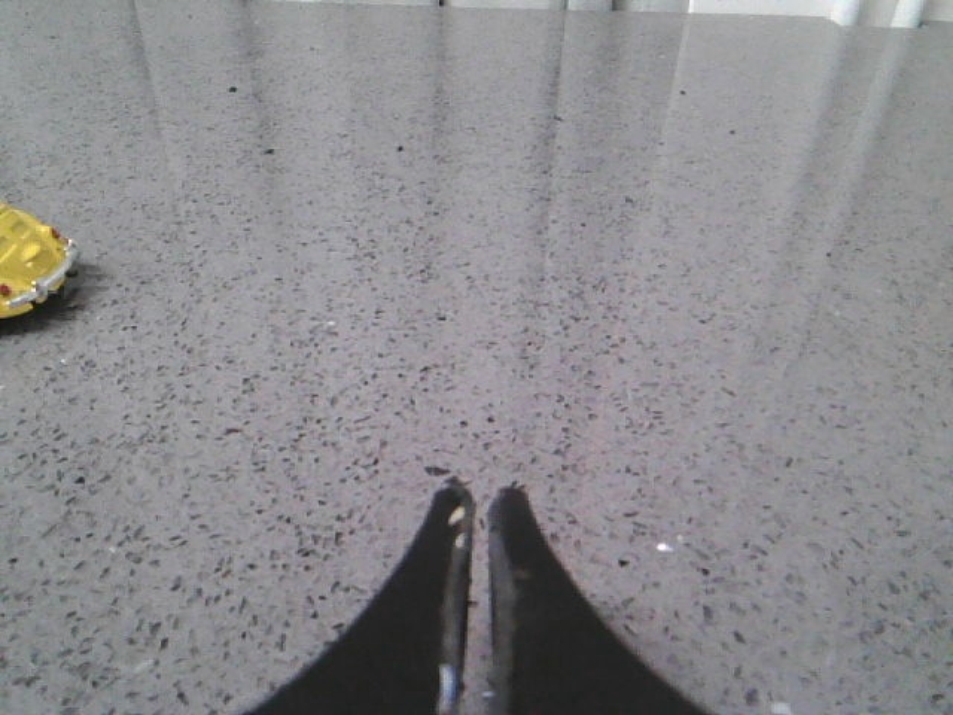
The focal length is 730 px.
**Question:** What's the lateral misalignment of the yellow beetle relative to the jaws in cm? Round it. Number only. Count right as positive.
**Answer:** -14

**Question:** Going 7.8cm along the direction the fingers point: short of the yellow beetle still? Yes or no?
**Answer:** Yes.

